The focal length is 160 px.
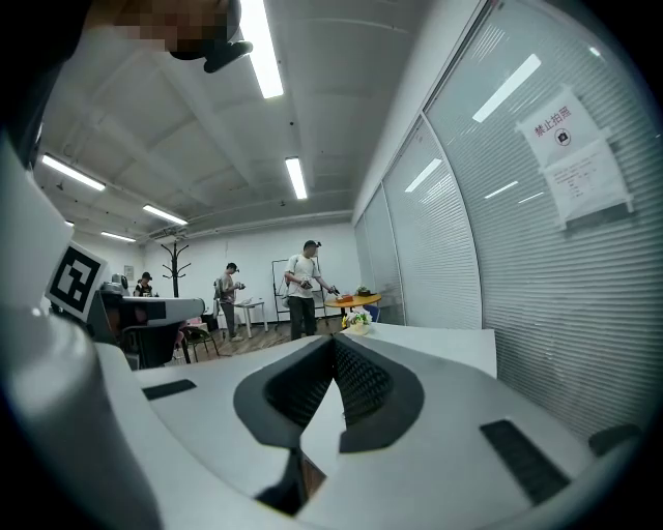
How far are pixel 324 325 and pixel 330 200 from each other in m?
3.434

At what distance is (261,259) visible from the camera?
14.097ft

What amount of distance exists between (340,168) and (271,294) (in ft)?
12.307

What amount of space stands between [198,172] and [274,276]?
3.254 meters

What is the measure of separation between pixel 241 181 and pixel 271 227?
1531mm

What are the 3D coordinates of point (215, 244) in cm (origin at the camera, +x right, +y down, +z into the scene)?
(-376.5, -50.6, 432.8)

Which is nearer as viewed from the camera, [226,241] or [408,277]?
[408,277]

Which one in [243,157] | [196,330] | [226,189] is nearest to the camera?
[196,330]

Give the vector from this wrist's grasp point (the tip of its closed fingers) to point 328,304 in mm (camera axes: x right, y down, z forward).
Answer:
(-67, 674, 2401)

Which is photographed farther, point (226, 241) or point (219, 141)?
point (226, 241)

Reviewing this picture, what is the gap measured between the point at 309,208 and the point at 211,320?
4.343m

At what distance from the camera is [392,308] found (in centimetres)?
230.5

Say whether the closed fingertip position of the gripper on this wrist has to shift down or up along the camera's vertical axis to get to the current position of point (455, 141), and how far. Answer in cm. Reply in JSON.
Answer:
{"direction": "up", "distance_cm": 82.9}

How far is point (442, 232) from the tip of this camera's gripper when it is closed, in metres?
1.312

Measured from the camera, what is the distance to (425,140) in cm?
98.2

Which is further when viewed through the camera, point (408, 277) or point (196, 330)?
point (196, 330)

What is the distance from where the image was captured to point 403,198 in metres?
1.548

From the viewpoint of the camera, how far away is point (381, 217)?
2251mm

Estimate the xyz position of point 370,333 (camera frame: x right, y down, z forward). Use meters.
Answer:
(0.267, 0.530, 1.055)

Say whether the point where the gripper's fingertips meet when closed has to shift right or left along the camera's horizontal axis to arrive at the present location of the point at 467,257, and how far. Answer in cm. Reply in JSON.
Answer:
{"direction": "right", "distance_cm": 89.2}

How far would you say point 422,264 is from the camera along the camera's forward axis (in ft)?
4.616

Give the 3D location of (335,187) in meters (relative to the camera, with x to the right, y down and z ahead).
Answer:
(0.046, -1.993, 4.056)

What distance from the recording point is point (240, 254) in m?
4.305

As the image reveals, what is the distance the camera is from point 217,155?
95.62 inches

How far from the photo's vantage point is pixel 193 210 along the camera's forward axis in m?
3.973

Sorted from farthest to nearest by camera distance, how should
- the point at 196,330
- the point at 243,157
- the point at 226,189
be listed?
the point at 226,189
the point at 243,157
the point at 196,330

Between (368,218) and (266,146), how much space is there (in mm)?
2501
